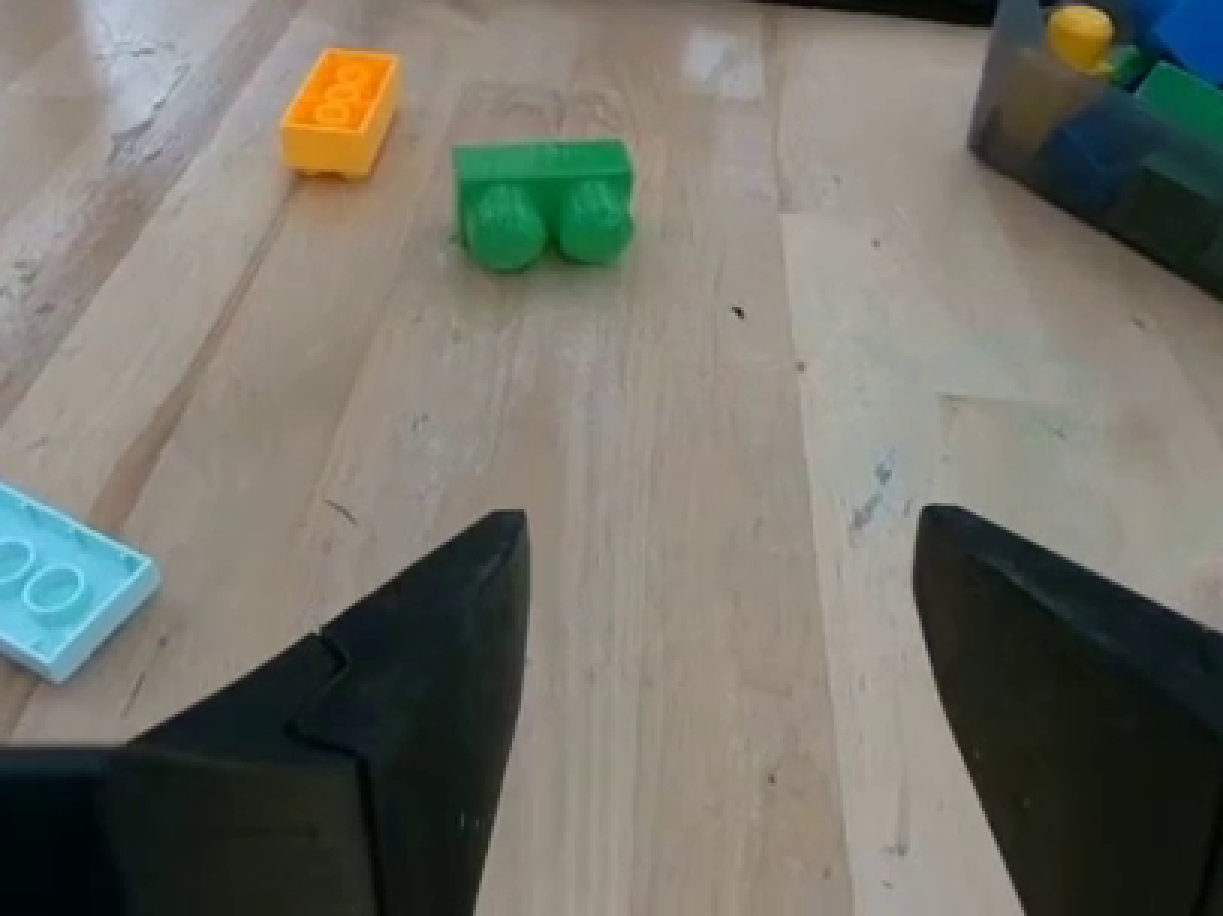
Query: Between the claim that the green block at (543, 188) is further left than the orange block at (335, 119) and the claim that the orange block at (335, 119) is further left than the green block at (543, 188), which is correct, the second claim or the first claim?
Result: the second claim
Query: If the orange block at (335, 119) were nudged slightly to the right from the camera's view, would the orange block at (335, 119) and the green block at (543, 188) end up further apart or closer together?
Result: closer together
